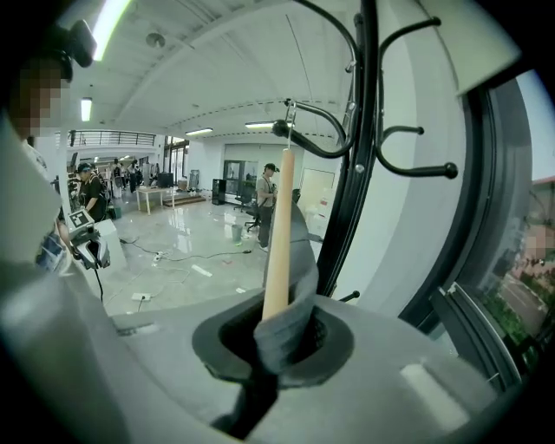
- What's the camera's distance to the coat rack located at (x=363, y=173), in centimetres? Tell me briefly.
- In this image, the depth of the coat rack located at (x=363, y=173) is roughly 17.0 centimetres.
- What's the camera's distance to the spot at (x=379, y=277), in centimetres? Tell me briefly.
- In this image, the depth of the spot at (x=379, y=277) is roughly 33.9 centimetres.
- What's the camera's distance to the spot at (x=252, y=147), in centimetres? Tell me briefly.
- In this image, the depth of the spot at (x=252, y=147) is roughly 412.8 centimetres.
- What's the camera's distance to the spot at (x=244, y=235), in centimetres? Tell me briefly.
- In this image, the depth of the spot at (x=244, y=235) is roughly 277.9 centimetres.
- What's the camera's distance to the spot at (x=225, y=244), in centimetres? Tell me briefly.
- In this image, the depth of the spot at (x=225, y=244) is roughly 233.8 centimetres.
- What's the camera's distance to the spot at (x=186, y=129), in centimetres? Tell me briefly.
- In this image, the depth of the spot at (x=186, y=129) is roughly 342.2 centimetres.
